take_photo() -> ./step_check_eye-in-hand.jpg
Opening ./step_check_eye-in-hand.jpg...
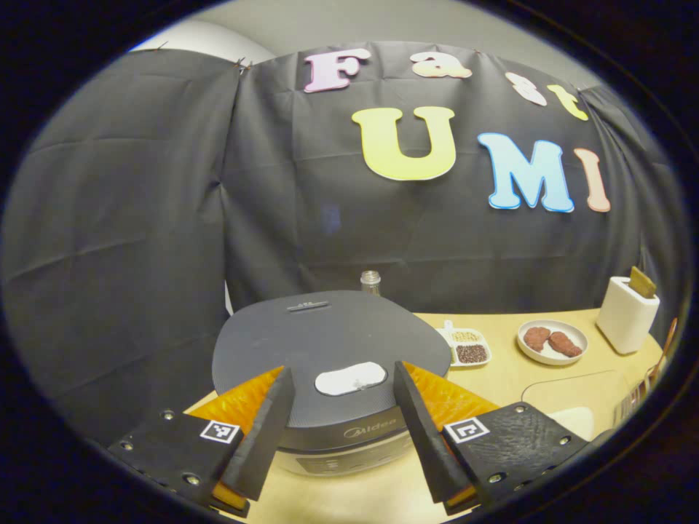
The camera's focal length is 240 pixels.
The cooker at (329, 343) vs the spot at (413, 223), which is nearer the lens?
The cooker at (329, 343).
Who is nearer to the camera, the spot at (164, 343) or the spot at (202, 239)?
The spot at (164, 343).
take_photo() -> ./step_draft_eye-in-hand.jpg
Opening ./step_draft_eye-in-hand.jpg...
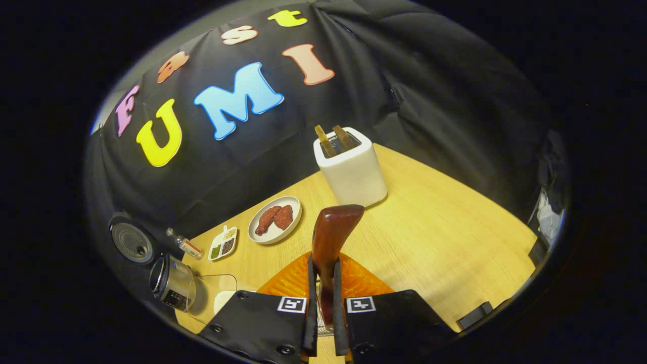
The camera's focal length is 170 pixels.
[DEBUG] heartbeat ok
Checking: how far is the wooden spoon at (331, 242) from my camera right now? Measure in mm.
102mm.
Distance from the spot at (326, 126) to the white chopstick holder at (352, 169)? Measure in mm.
504mm.
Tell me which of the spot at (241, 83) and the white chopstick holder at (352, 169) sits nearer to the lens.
The white chopstick holder at (352, 169).
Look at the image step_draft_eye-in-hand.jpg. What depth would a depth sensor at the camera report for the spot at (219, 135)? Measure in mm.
599mm.
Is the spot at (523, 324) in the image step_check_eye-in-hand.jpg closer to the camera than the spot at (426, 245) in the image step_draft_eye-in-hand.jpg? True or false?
False.
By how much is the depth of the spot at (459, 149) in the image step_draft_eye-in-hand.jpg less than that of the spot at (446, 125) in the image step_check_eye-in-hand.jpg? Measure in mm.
107mm.
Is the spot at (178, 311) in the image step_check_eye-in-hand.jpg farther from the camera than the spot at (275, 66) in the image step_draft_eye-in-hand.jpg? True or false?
True.
